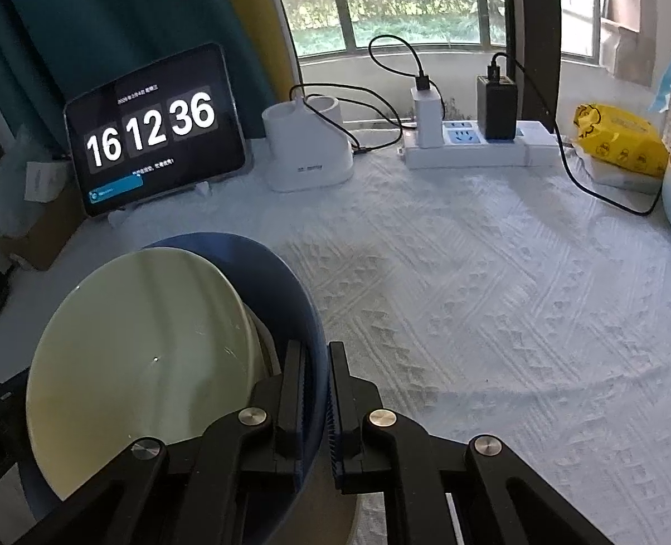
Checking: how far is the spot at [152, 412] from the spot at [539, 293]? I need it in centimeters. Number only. 26.7
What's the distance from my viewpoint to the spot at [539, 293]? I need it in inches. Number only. 9.1
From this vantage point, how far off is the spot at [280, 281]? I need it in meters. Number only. 0.143
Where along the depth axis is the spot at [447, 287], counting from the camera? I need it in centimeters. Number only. 25.2
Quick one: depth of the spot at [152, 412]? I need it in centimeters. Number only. 14.1
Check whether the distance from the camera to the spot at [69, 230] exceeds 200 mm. Yes
